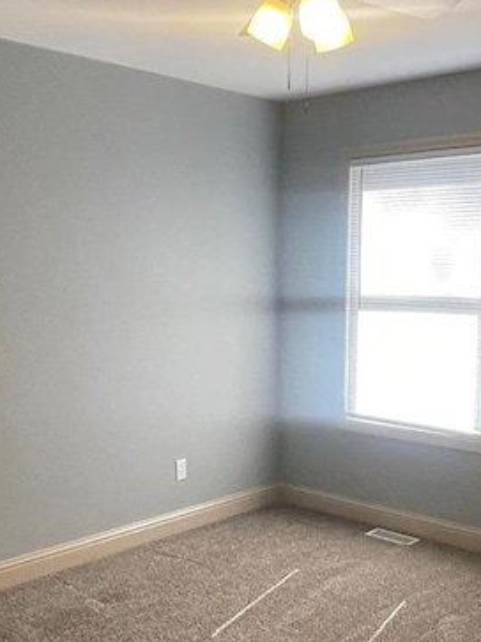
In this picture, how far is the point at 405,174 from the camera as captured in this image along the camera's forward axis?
14.9 feet

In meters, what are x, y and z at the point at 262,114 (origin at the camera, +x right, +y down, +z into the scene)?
(0.13, -1.17, 5.00)

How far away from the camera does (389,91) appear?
459 centimetres

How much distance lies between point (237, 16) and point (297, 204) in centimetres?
179

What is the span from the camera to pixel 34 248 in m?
3.89

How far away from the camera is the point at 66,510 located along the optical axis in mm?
4051

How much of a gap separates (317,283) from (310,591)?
1886 mm

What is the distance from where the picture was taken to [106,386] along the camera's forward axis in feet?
13.8

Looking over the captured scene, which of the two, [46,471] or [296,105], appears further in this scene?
[296,105]

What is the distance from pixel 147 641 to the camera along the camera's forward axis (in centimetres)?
323

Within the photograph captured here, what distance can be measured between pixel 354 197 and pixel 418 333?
846mm

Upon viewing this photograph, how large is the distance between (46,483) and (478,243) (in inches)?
95.0

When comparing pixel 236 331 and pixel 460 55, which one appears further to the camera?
pixel 236 331

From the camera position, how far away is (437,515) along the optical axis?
441cm

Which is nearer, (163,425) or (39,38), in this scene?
(39,38)

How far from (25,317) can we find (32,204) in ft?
1.65

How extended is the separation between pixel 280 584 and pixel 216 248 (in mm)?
1876

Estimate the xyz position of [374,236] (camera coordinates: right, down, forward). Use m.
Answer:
(0.74, -0.46, 4.73)

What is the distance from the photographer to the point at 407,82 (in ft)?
14.8

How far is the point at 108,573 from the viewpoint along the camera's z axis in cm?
395

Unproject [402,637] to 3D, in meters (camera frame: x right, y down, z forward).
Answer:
(0.64, 1.26, 3.24)
